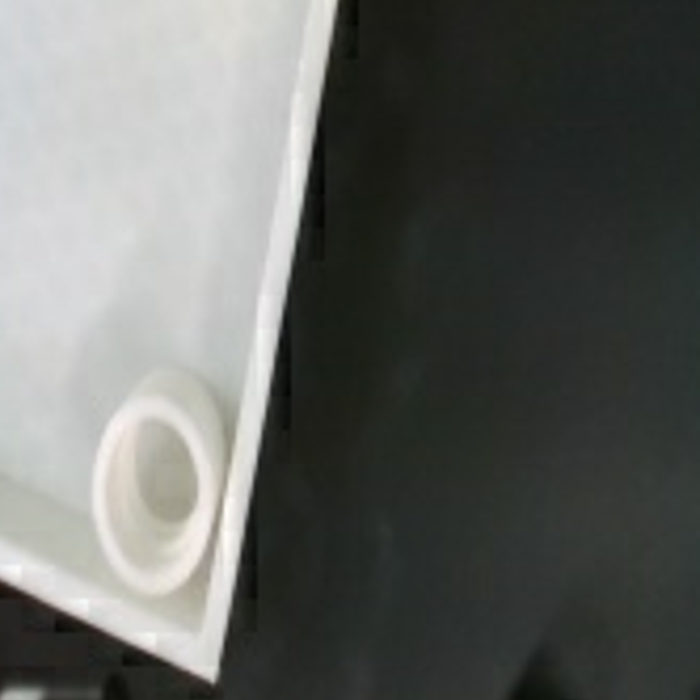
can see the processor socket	0
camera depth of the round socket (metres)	0.21
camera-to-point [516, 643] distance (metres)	0.23
